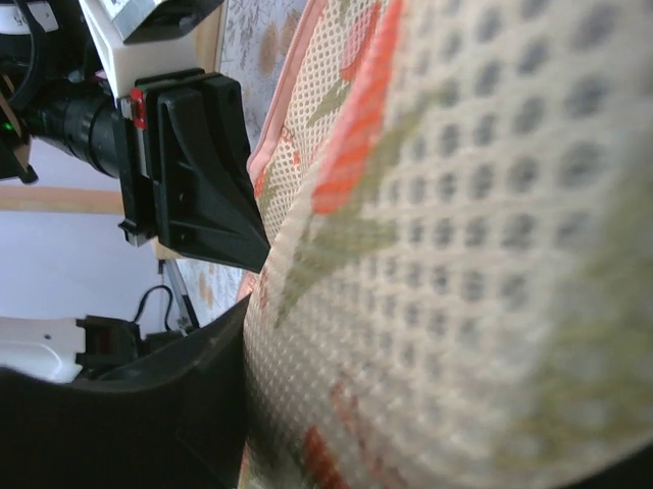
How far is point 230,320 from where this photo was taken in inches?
4.37

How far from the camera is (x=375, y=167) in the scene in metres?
0.068

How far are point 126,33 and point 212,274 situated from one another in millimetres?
309

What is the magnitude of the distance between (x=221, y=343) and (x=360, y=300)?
0.040m

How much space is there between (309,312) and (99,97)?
0.744 feet

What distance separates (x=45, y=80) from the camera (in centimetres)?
23.7

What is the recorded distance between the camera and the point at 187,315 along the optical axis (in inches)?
22.74

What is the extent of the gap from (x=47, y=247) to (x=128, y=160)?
0.612 metres

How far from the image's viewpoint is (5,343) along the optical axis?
15.60 inches

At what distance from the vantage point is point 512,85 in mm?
47

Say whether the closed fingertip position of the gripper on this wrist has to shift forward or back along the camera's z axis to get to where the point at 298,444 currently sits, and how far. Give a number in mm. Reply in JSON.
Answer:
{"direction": "back", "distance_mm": 68}

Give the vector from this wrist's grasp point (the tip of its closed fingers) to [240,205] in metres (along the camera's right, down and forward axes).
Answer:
(-0.048, -0.044, 0.080)

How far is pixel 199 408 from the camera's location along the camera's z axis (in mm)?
77

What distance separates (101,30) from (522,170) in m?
0.208

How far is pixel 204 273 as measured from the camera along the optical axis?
49.7 cm

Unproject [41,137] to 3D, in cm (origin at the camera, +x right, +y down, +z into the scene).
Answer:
(-18.5, -7.3, 25.6)

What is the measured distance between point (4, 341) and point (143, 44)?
0.361 metres

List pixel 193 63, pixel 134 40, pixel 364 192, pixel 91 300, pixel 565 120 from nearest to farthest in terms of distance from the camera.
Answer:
1. pixel 565 120
2. pixel 364 192
3. pixel 134 40
4. pixel 193 63
5. pixel 91 300

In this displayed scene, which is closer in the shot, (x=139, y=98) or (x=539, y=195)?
(x=539, y=195)

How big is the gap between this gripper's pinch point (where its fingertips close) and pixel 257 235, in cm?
9.4

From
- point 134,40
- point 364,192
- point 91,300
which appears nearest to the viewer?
point 364,192

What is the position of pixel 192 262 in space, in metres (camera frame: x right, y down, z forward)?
(-0.189, 0.019, 0.562)

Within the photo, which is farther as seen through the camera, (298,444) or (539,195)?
(298,444)

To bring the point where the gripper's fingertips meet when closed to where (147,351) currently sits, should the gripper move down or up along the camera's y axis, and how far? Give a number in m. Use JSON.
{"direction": "down", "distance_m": 0.111}

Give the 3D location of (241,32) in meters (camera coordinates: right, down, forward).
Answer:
(-0.080, -0.202, 0.370)

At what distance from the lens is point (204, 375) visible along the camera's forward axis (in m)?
0.080
